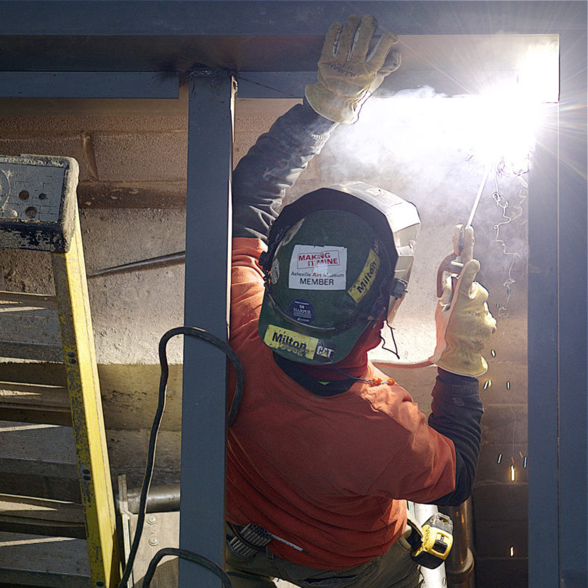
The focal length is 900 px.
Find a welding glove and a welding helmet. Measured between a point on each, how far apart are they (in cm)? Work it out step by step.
Welding glove: at (462, 324), depth ~ 169.9 cm
Welding helmet: at (335, 269), depth ~ 150.5 cm
Offset in the image plane ~ 26.9 cm
Depth offset = 169.9 - 150.5 = 19.4 cm
Distance = sqrt(offset in the image plane**2 + depth offset**2) = sqrt(26.9**2 + 19.4**2) = 33.2 cm
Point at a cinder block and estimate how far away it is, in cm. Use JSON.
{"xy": [141, 156], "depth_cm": 221.6}
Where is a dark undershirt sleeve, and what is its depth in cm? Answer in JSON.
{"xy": [274, 168], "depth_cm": 171.1}
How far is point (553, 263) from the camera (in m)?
1.501
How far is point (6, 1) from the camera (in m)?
1.477
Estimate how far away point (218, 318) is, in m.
1.512
